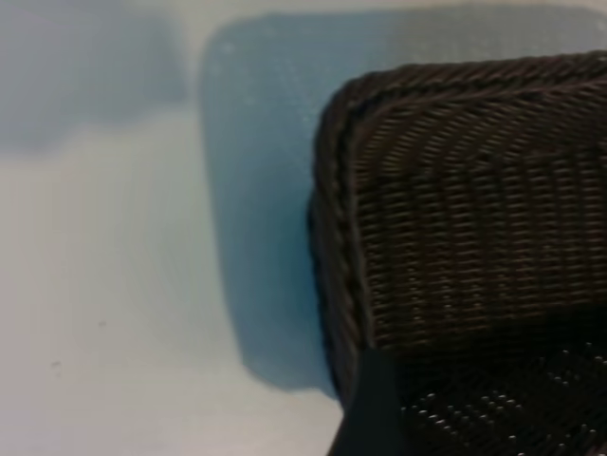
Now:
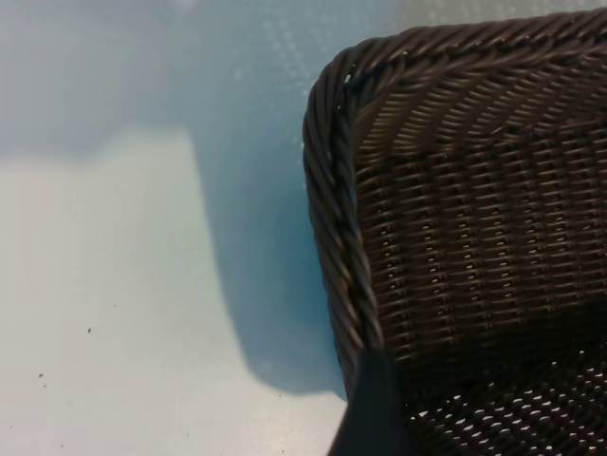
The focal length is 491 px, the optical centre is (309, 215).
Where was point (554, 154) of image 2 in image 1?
[520, 180]
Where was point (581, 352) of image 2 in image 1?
[541, 358]
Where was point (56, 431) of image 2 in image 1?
[63, 417]
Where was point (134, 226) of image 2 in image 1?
[145, 228]
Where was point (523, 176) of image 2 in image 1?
[492, 198]
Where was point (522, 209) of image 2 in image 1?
[490, 228]
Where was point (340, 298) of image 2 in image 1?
[340, 291]
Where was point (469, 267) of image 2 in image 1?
[443, 277]
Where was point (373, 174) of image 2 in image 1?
[362, 191]
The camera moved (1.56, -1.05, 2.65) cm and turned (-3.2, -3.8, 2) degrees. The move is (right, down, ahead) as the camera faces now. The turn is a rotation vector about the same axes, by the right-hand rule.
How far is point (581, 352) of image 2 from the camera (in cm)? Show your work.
In image 1: (541, 358)
Lens distortion: small
With the camera's turn undone = (541, 358) rotated by (3.2, 3.8, -2) degrees = (583, 324)
Shift in y = 324 − 352 = -28 px
Pixels from centre = 324 − 215 = 109 px
Depth = (focal length × move down − pixels from centre × move ahead) ÷ shift = (491 × (-1.05) − 109 × 2.65) ÷ (-28) = (-515.55 − 288.85) ÷ (-28) = -804.4 ÷ (-28) = 28.7 cm
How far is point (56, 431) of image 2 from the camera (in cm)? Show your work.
In image 1: (63, 417)
Lens distortion: small
With the camera's turn undone = (63, 417) rotated by (3.2, 3.8, -2) degrees = (113, 388)
Shift in x = 113 − 56 = 57 px
Pixels from centre = 113 − 309 = -196 px
Depth = (focal length × move right − pixels from centre × move ahead) ÷ shift = (491 × 1.56 − (-196) × 2.65) ÷ 57 = (765.96 − (-519.4)) ÷ 57 = 1285.36 ÷ 57 = 22.6 cm
